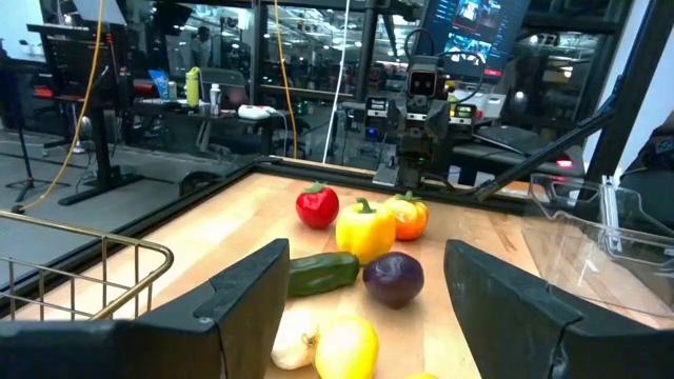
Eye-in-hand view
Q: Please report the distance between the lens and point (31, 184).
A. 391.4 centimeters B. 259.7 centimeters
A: B.
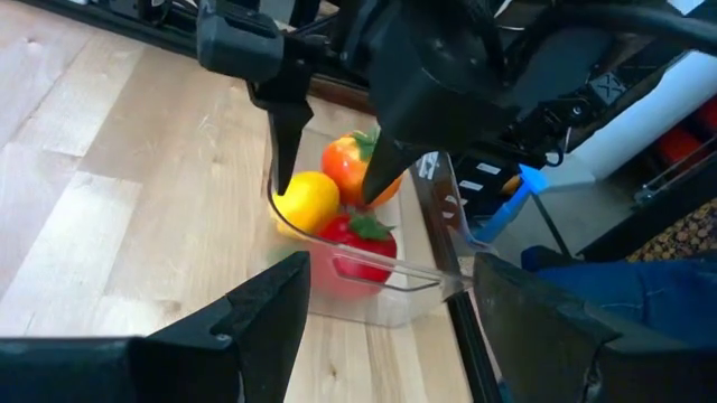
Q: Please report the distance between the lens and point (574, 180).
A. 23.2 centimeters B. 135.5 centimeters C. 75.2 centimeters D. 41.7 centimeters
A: C.
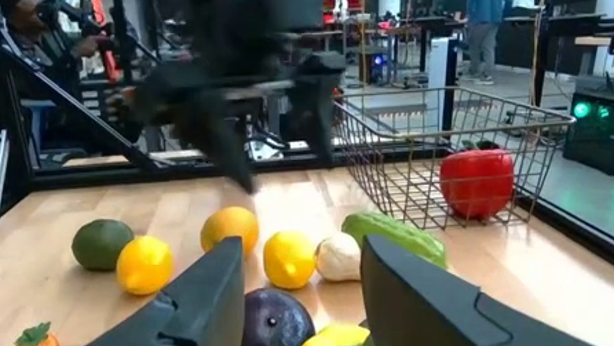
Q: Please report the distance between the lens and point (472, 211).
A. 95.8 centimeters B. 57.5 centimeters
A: B.
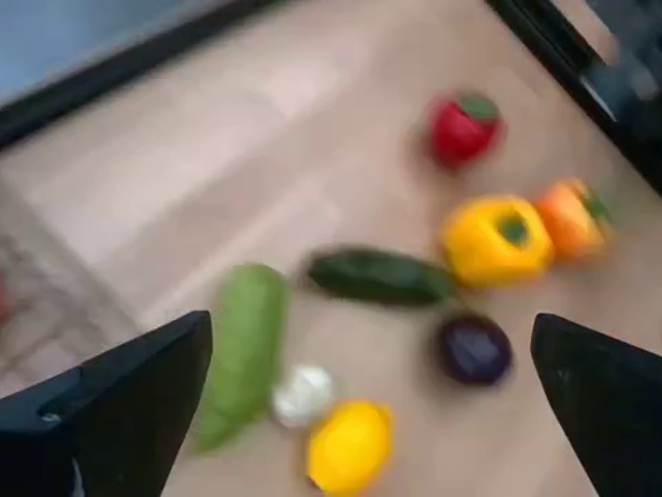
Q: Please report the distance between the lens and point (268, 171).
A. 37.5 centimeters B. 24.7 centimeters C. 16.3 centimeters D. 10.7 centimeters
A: A.
